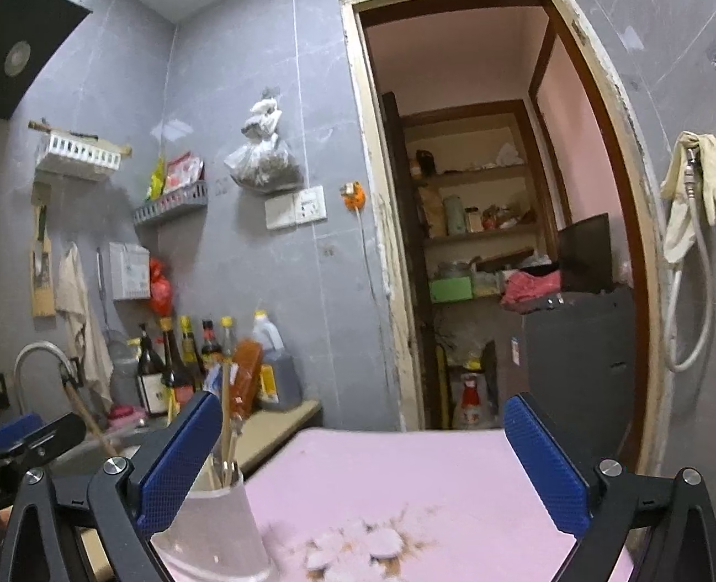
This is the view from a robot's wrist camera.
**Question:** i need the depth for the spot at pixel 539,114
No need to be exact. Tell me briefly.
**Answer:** Looks like 162 cm.

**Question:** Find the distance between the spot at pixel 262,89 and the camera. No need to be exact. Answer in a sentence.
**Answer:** That's 89 cm.

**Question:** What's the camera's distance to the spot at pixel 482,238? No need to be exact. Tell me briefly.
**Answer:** 196 cm, roughly.

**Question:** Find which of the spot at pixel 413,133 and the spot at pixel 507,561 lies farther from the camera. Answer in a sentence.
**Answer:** The spot at pixel 413,133 lies farther out.

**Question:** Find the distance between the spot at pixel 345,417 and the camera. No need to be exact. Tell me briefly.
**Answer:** Approximately 85 cm.

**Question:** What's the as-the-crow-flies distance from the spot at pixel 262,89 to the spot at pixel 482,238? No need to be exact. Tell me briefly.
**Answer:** Best guess: 153 cm.

